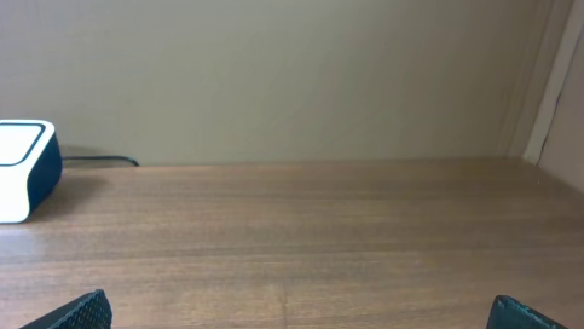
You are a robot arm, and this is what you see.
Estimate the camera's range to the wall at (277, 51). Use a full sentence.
The depth of the wall at (277, 51) is 58.6 cm.

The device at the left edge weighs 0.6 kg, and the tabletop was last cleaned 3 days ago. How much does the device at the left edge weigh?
0.6 kg

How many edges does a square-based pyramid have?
Eight edges

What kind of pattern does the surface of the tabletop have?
Woodgrain

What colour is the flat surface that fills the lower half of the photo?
Brown

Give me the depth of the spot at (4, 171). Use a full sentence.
In this image, the depth of the spot at (4, 171) is roughly 44.7 cm.

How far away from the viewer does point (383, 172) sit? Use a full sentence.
The camera is separated from point (383, 172) by 64.3 cm.

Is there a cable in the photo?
Yes, a thin dark cable lies near the back of the table on the left.

